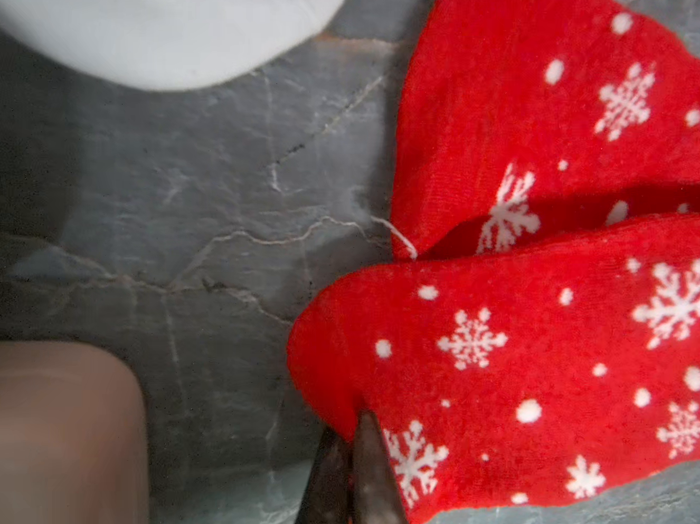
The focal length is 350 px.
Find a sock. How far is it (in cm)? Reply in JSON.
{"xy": [571, 364], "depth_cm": 9.6}
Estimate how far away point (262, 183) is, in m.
0.08
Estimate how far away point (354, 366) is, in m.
0.08
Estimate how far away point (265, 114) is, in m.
0.08
